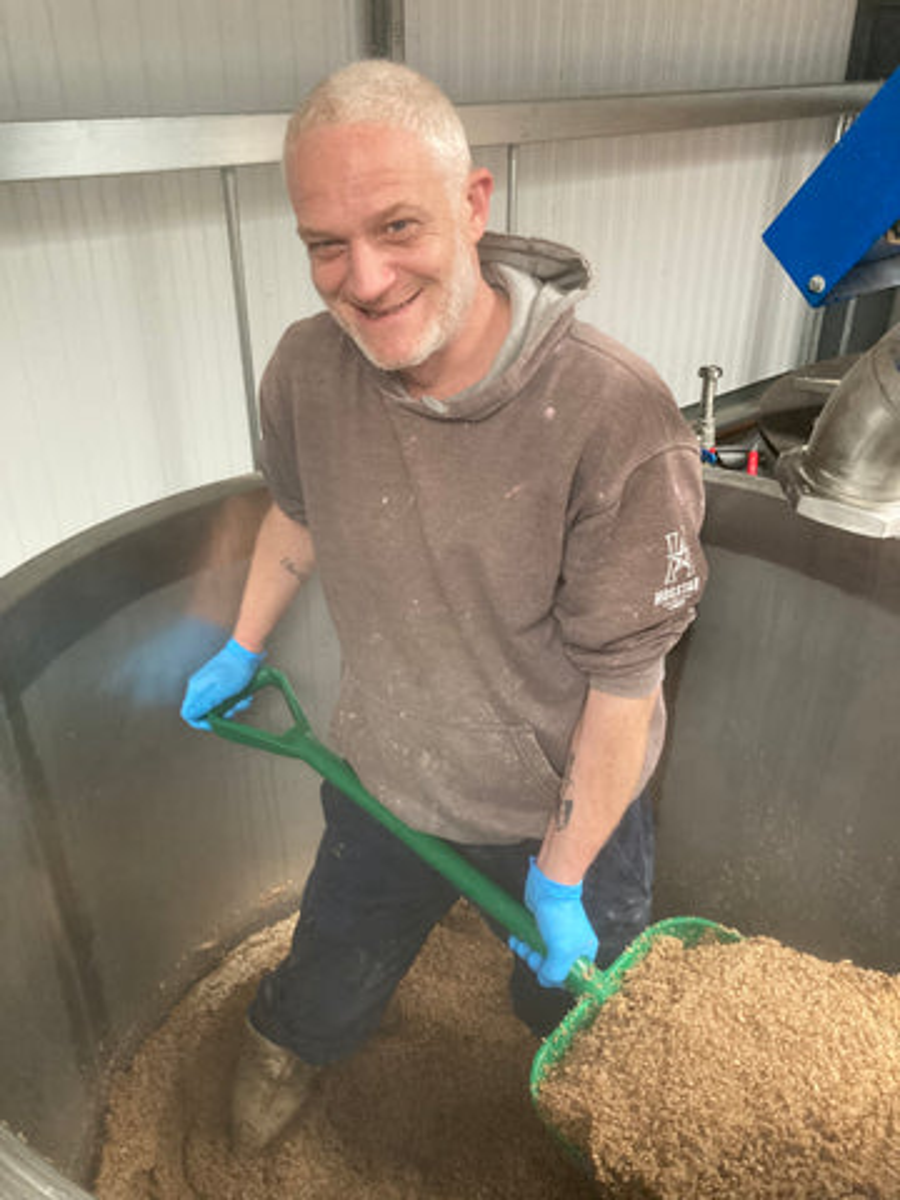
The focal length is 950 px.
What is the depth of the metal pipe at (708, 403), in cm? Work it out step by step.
Endpoints: (710, 364), (710, 452)
Actual size ≈ 16.5 cm
Apparent size = 452 - 364 = 88 px
Depth = focal length * actual size / apparent size = 950 * 16.5 / 88 = 178.1 cm
